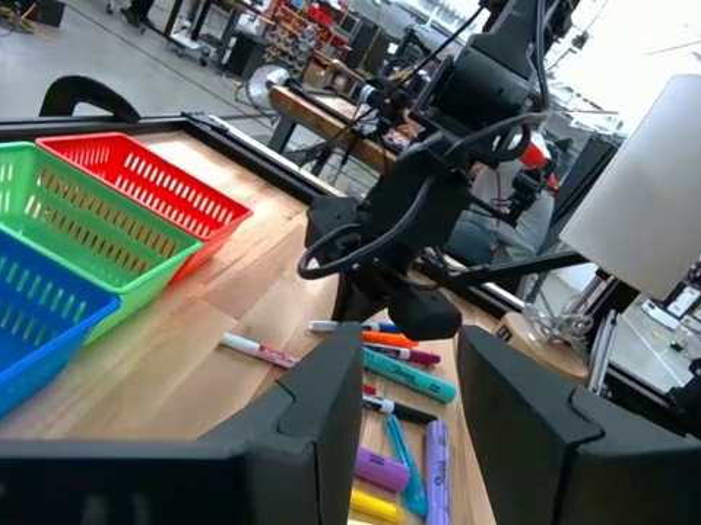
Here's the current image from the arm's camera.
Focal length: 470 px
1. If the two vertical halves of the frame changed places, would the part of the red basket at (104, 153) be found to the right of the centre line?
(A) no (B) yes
(B)
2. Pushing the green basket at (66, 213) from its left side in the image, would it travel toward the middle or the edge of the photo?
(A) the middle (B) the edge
(A)
